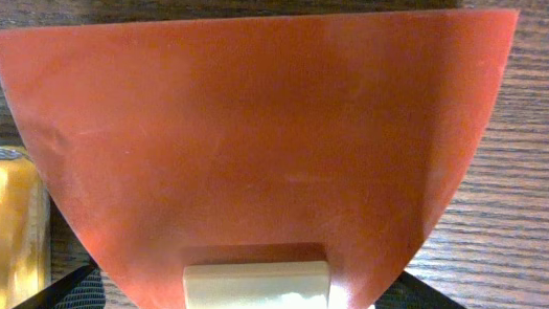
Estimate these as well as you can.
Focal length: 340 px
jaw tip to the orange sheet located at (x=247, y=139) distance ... 46 millimeters
